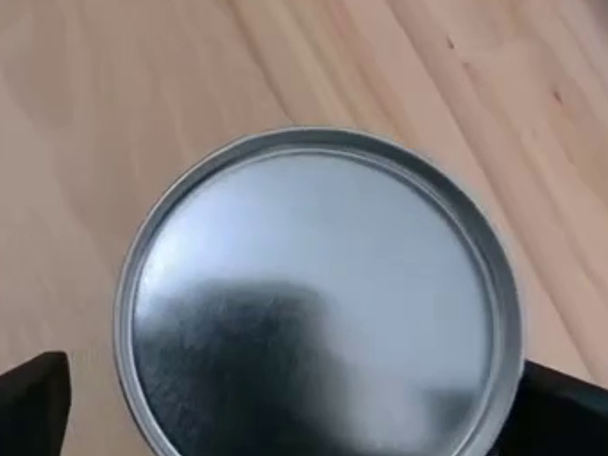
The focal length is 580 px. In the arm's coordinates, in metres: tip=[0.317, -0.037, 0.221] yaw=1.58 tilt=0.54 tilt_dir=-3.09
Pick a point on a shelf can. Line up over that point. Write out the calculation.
Shelf can: pixel (320, 322)
Where the gripper would land: (283, 372)
Offset right in the picture ≈ 0.004 m
Offset up in the picture ≈ 0.008 m
Picture right, in the arm's axes = (cos(yaw), sin(yaw)) = (cos(1.58), sin(1.58)) = (-0.009, 1.000)
Picture up, in the arm's axes = (-sin(yaw), cos(yaw)) = (-1.000, -0.009)
Move = offset right · picture right + offset up · picture up = 0.004 · (-0.009, 1.000) + 0.008 · (-1.000, -0.009) = (-0.008, 0.004) m
Goal = tip + move = (0.317, -0.037) + (-0.008, 0.004) = (0.309, -0.033) m
Length of the move = √((-0.008)² + 0.004²) = 0.009 m
Already lined up (within 0.02 m)? 0.009 < 0.02, so yes
